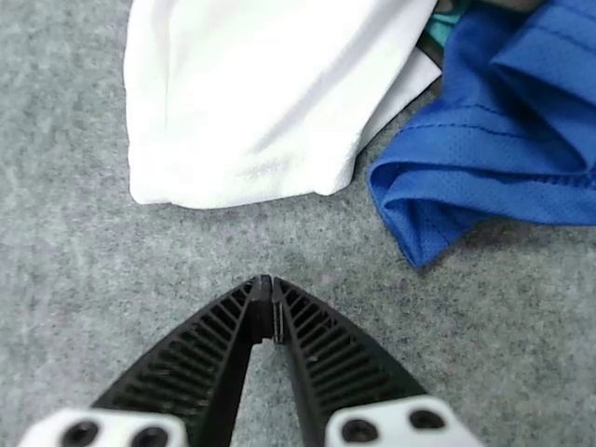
real distance pixel (463, 133) to pixel (494, 37) (millimeters): 34
distance camera to pixel (549, 301) (millimeters): 133
depth to pixel (383, 379) (millimeters): 82
depth reading for pixel (78, 233) (millimeters): 141
lens-to-pixel (494, 37) distance (millimeters): 125
